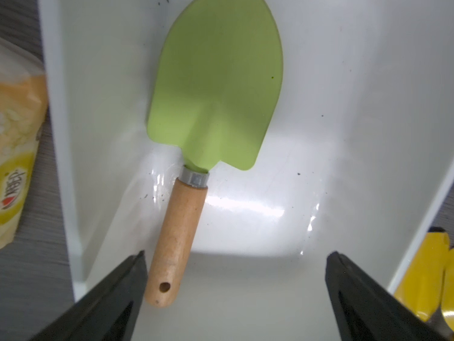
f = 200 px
When adding a border on one side to centre the storage box @ (377,104), which side gets the border, right or left?
=> right
If this photo were printed as a transparency, would the storage box @ (377,104) appear on the right or left when viewed face-up?
=> right
